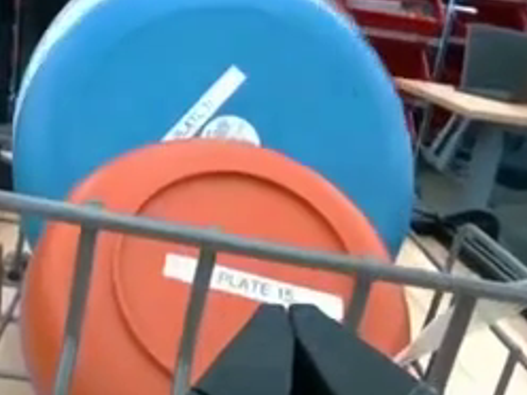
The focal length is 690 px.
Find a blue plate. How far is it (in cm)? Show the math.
Pixel: (200, 47)
Edge pixels: (34, 57), (402, 115)
Size in the image = √((402 - 34)² + (115 - 57)²) = 373 px
Real size ≈ 24.1 cm
Distance from the camera = focal length × real size / size in the image = 690 × 24.1 / 373 = 44.6 cm
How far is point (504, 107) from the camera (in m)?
2.393
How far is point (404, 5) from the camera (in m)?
3.557
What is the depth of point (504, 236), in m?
3.351
